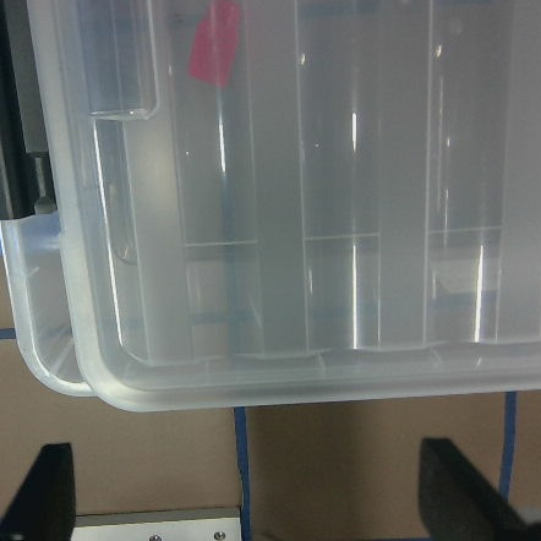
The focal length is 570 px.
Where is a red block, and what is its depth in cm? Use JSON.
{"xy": [216, 43], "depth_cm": 27.3}
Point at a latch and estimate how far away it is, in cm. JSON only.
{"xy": [0, 89], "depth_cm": 26.1}
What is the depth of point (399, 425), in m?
0.504
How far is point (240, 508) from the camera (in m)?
0.529
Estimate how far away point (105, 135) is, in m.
0.279
